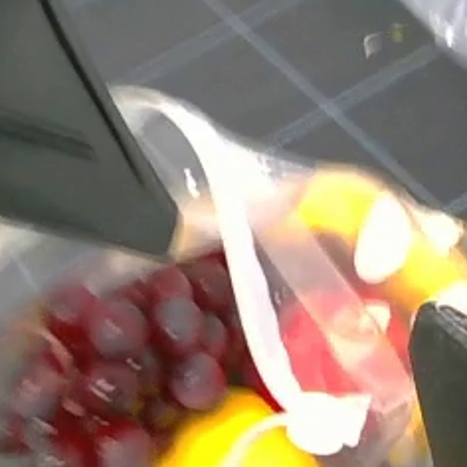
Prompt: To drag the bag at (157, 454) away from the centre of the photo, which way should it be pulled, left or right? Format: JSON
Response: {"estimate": "left"}

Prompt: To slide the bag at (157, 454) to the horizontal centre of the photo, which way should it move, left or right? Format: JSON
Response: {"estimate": "right"}

